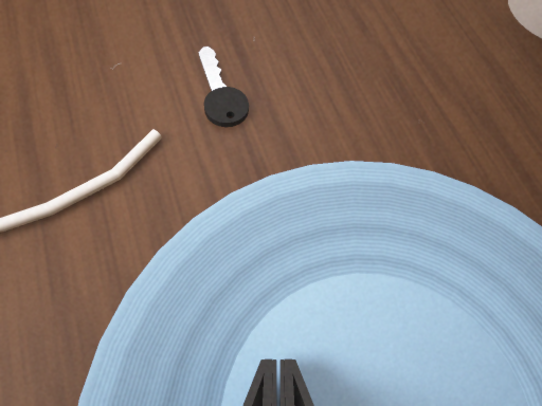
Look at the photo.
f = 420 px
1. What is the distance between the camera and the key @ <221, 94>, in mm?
Depth: 212 mm.
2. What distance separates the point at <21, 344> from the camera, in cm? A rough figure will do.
I'd estimate 16 cm.
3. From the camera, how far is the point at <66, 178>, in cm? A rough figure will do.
The point at <66, 178> sits about 19 cm away.
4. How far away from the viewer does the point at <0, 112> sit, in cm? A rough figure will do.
Close to 20 cm.
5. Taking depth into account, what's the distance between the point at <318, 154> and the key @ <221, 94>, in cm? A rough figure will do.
It's about 6 cm.
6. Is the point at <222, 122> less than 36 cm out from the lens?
Yes.
